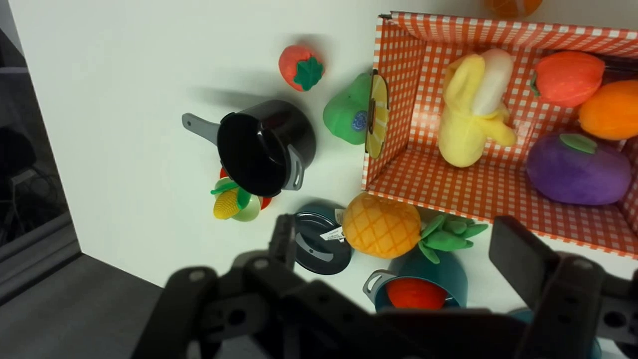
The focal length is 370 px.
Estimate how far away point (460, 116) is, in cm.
35.5
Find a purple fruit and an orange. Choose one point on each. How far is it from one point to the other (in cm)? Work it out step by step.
Purple fruit: at (578, 169), depth ≈ 33.2 cm
Orange: at (611, 110), depth ≈ 31.6 cm
Offset in the image plane ≈ 5.3 cm
Depth offset = 33.2 − 31.6 = 1.6 cm
Total distance = √(offset in the image plane² + depth offset²) = √(5.3² + 1.6²) = 5.5 cm
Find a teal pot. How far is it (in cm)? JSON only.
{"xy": [448, 272], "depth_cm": 46.4}
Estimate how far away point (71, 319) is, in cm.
149.1
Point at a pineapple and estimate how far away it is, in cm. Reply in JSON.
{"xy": [381, 224], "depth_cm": 44.4}
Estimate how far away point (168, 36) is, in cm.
54.8
